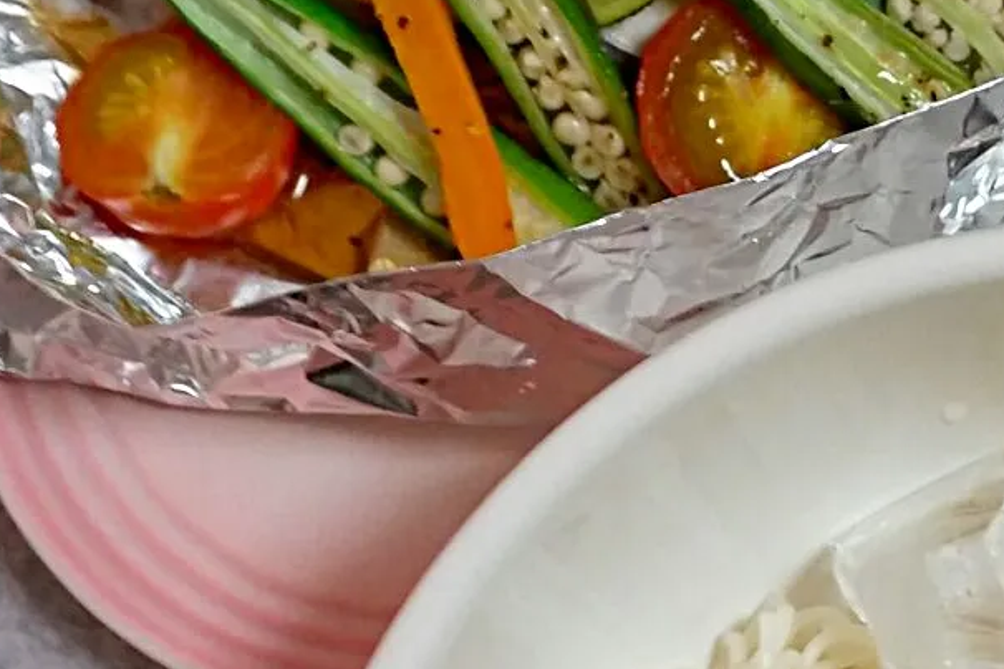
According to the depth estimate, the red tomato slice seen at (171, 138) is 310 mm from the camera.
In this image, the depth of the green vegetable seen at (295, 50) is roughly 313 mm.
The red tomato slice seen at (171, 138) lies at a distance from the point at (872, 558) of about 97 mm.
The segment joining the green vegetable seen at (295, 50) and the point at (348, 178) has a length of 17 mm.
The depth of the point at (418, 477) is 315 mm.
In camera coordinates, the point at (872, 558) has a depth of 304 mm.
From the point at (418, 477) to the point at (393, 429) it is 7 mm.
